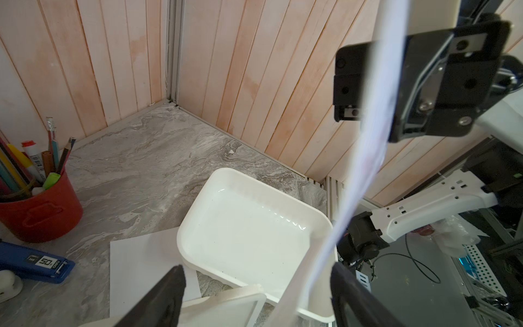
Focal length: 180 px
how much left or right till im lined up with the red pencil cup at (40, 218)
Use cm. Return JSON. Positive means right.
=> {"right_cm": -32.9}
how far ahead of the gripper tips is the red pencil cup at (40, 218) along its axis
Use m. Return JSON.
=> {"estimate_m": 0.153}
